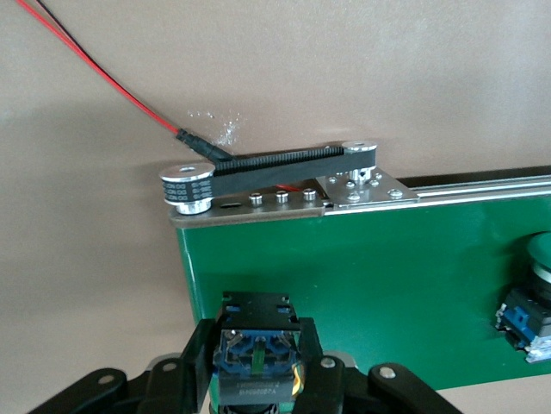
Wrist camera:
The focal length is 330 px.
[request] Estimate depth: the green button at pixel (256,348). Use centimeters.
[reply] 13.5
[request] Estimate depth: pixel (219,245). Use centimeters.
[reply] 17.8
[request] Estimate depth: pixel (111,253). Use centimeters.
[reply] 24.6
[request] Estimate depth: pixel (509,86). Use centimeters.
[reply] 23.2
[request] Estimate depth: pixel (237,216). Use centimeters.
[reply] 17.3
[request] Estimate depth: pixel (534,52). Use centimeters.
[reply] 22.4
